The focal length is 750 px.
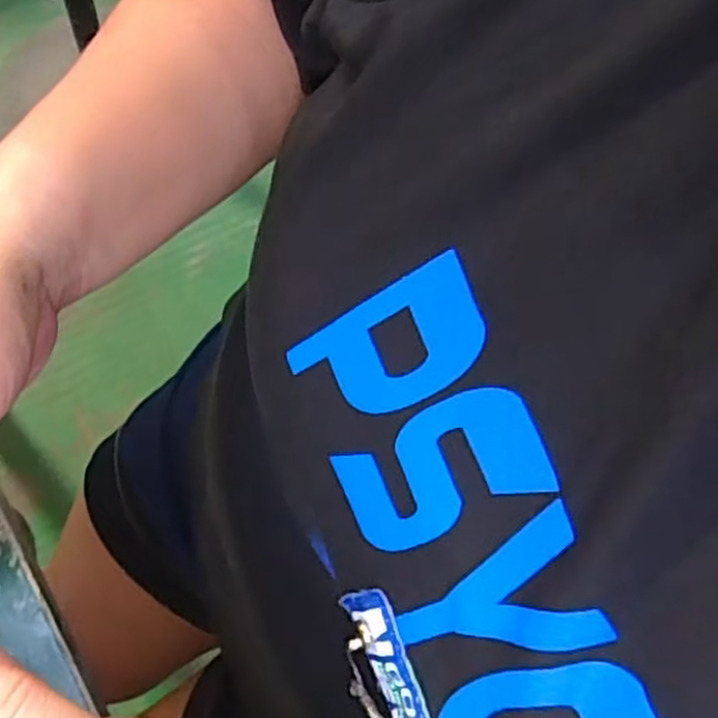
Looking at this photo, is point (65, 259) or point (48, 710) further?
point (65, 259)

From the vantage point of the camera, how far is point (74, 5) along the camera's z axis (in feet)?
2.765

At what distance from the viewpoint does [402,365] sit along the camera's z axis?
0.637ft

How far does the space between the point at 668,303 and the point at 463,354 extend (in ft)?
0.145

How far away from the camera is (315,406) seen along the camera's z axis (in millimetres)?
215

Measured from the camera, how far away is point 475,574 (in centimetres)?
18.9

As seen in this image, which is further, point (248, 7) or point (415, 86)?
point (248, 7)

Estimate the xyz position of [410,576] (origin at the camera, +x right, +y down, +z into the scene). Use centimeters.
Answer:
(1.1, 5.5, 20.1)

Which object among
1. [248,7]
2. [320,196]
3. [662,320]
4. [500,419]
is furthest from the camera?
[248,7]

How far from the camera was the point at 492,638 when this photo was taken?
18.5 centimetres

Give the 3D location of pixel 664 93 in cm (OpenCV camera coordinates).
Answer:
(5.8, -5.3, 15.8)

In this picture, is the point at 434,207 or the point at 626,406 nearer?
the point at 626,406

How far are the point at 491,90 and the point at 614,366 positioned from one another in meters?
0.067

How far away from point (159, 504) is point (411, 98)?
34.5cm

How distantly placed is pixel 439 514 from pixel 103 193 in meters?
0.133

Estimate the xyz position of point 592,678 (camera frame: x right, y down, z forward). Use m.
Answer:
(0.047, 0.066, 0.175)

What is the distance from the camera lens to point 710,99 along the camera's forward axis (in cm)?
15.4

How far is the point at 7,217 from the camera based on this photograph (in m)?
0.191

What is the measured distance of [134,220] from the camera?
0.240 m

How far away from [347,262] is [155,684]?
0.497 metres

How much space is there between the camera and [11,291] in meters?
0.186

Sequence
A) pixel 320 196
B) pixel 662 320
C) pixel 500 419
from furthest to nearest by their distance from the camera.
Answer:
pixel 320 196 → pixel 500 419 → pixel 662 320

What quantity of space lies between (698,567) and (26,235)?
0.574ft
